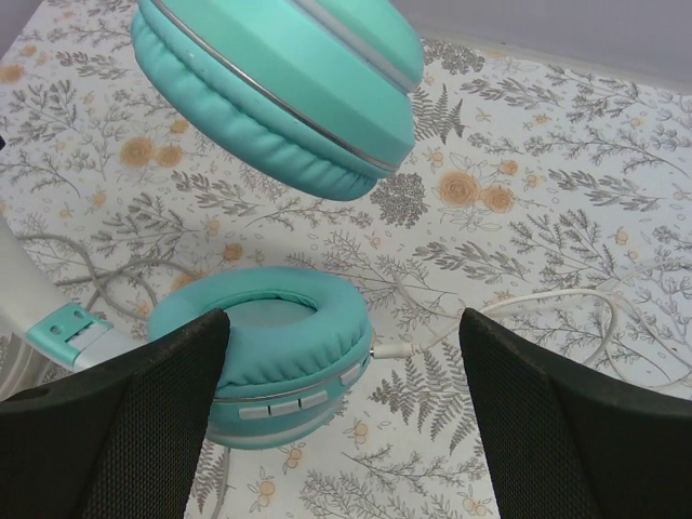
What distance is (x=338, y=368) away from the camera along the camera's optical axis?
15.5 centimetres

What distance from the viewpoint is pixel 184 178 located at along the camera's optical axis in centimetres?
46.5

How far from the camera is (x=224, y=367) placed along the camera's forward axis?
14.1 cm

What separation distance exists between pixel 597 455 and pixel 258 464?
356mm

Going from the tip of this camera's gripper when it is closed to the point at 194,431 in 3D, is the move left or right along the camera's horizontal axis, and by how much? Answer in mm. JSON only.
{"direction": "left", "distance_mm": 41}

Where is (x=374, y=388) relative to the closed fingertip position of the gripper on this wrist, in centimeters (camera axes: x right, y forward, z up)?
(2.7, 23.3, -9.3)

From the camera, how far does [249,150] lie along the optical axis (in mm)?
129

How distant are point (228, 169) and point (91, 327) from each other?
12.17 inches

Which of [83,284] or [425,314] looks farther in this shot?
[83,284]

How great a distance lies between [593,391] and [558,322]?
0.34 meters

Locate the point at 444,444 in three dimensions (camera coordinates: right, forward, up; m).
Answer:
(0.085, 0.363, -0.155)

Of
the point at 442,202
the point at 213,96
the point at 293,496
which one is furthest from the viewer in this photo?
the point at 442,202

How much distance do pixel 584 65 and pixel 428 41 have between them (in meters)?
0.17

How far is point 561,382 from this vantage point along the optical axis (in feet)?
0.27

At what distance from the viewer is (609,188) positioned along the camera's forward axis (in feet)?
1.38

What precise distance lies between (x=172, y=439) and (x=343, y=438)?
294 millimetres

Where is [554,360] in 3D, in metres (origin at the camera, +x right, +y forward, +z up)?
(0.048, 0.097, -0.022)

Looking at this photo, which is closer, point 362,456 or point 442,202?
point 362,456

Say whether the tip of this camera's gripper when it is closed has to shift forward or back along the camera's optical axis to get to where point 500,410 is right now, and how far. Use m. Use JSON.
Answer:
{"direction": "back", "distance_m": 0.039}

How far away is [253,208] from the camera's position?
44.7cm

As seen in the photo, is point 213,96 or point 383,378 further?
point 383,378

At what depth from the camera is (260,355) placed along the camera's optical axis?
0.14 metres

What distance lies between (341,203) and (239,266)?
0.399ft

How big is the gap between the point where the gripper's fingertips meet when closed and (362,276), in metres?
0.27

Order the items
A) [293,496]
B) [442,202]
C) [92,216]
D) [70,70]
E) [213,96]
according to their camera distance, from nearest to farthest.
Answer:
[213,96] → [293,496] → [442,202] → [92,216] → [70,70]

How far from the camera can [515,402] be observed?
10.0cm

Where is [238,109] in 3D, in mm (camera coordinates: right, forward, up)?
(-32, 124, 45)
